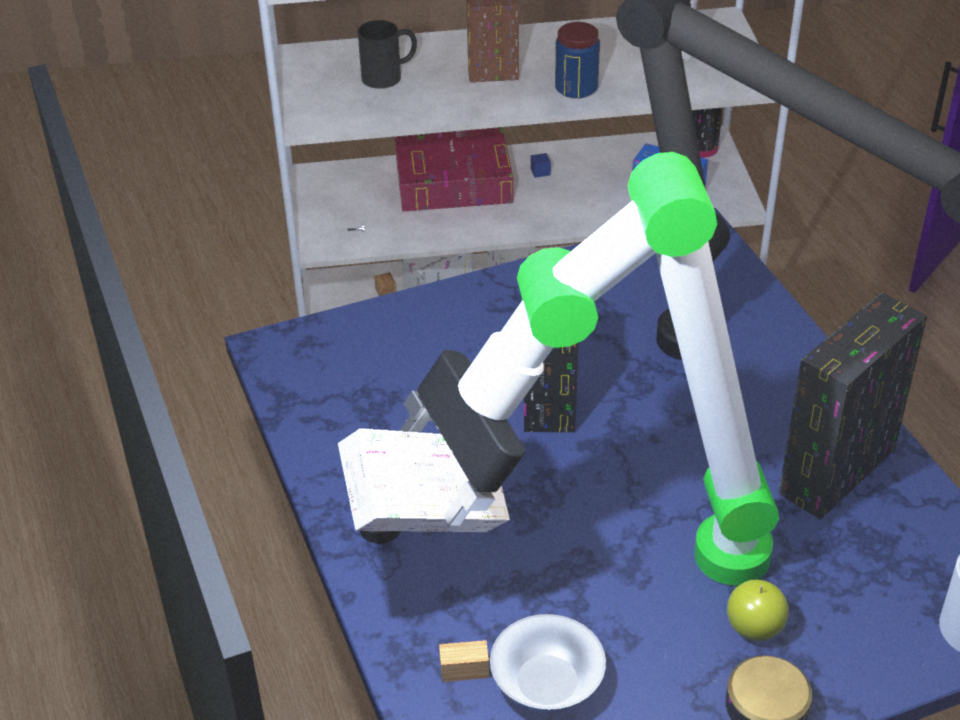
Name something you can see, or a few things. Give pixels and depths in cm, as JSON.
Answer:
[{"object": "box", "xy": [850, 404], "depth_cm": 163.3}, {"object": "can", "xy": [768, 690], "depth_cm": 152.9}]

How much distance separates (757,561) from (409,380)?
1.701ft

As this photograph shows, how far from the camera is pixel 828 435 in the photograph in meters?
1.660

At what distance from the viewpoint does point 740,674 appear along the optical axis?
5.067 feet

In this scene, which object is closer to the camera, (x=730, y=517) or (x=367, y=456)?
(x=367, y=456)

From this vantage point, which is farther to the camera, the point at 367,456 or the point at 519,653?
the point at 519,653

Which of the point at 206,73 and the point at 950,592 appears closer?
the point at 950,592

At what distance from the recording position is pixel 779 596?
5.229 ft

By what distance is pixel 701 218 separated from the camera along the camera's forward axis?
52.07 inches

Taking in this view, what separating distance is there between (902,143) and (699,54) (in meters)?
0.243

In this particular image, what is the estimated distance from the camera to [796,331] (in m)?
1.987

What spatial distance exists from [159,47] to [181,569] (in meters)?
2.626

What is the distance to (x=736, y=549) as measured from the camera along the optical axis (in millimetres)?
1656

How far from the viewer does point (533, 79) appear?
2651mm

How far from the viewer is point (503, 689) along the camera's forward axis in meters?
1.533

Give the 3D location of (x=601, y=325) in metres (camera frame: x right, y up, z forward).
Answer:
(0.161, 0.046, 2.003)

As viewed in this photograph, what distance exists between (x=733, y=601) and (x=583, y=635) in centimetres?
16.4

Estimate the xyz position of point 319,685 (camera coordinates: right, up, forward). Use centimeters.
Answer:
(-25.1, -50.9, 236.0)
